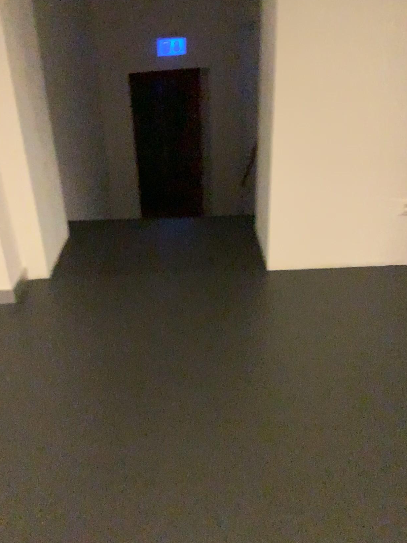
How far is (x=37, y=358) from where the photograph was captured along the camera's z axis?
2.28m

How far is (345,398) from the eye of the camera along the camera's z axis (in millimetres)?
2015

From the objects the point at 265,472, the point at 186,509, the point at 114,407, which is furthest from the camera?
the point at 114,407

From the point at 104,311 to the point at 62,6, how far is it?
9.40 feet

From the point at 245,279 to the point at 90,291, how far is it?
83 cm

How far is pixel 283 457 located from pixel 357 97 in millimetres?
1718

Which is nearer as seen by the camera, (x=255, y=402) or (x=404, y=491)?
(x=404, y=491)

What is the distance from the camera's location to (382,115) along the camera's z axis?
2.60 metres

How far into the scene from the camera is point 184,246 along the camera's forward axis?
326 centimetres

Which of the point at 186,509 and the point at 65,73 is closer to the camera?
the point at 186,509

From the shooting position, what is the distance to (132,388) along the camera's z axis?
210 cm

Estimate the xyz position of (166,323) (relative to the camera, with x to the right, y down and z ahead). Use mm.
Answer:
(-173, 246, 2503)

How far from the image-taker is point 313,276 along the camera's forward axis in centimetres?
288

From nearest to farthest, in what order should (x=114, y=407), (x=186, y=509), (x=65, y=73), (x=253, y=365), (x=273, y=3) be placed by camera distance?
(x=186, y=509) < (x=114, y=407) < (x=253, y=365) < (x=273, y=3) < (x=65, y=73)

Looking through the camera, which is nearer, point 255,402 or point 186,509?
point 186,509

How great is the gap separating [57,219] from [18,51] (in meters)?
1.03

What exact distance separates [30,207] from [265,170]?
1277 millimetres

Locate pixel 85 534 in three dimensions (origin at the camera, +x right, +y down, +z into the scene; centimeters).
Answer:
(-34, 75, 152)

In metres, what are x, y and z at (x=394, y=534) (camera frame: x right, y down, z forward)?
(0.54, 0.74, 1.50)

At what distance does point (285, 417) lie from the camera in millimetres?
1924

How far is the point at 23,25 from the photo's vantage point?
102 inches

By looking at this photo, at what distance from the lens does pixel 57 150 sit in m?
4.19

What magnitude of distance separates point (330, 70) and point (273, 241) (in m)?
0.90
